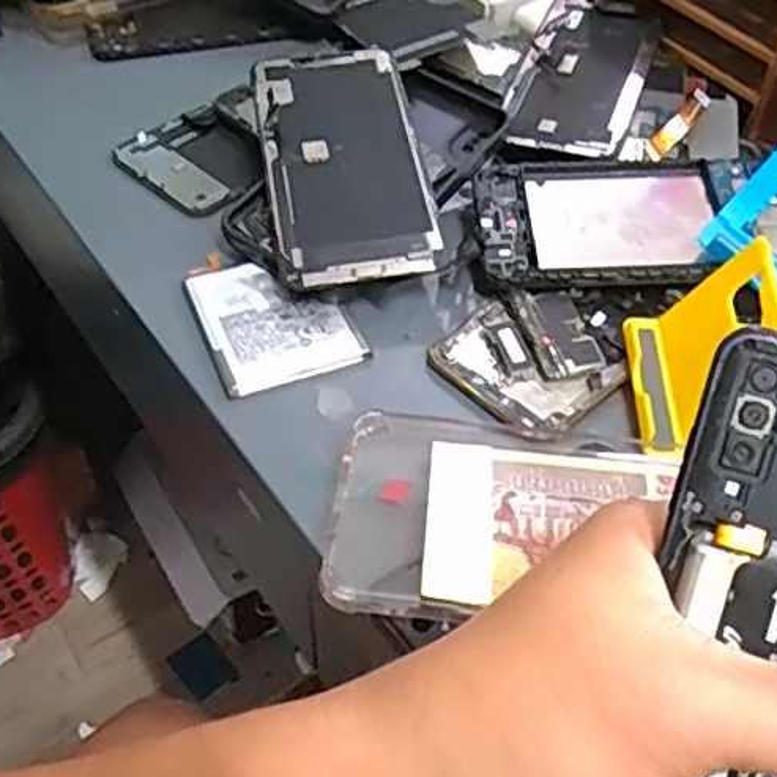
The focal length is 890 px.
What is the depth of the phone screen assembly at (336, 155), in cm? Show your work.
Edge pixels: (329, 56), (363, 282)
True size ≈ 10.8 cm
Size in the image = √((363 − 329)² + (282 − 56)²) = 229 px
Depth = focal length × true size ÷ size in the image = 890 × 10.8 ÷ 229 = 42.0 cm
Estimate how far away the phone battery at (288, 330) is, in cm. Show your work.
Edge pixels: (211, 359), (352, 319)
True size ≈ 6.3 cm
Size in the image = √((352 − 211)² + (359 − 319)²) = 147 px
Depth = focal length × true size ÷ size in the image = 890 × 6.3 ÷ 147 = 38.1 cm
